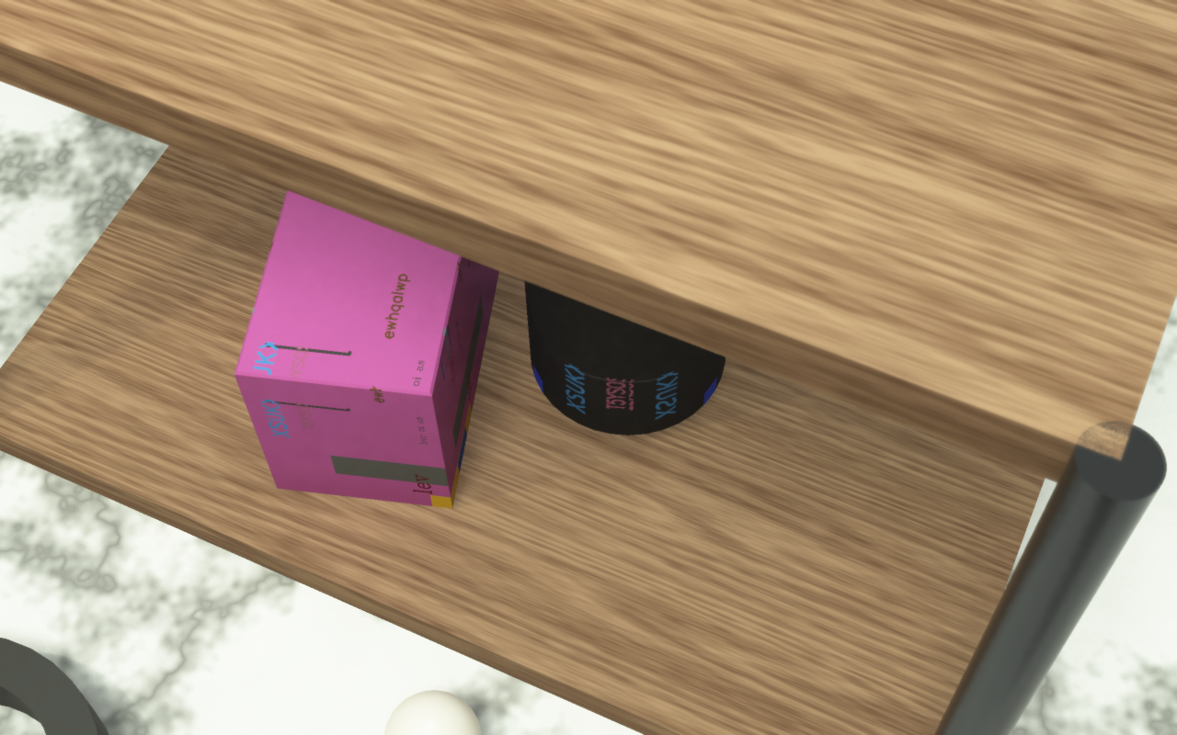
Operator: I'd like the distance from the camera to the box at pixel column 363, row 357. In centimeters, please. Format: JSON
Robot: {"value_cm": 50.3}
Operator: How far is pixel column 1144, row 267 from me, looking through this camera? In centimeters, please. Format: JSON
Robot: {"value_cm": 31.9}
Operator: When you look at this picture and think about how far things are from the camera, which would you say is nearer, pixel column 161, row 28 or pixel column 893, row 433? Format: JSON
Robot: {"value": "pixel column 161, row 28"}
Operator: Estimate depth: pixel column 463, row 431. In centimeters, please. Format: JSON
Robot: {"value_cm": 56.7}
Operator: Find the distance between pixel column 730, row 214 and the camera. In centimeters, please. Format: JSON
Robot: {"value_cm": 32.7}
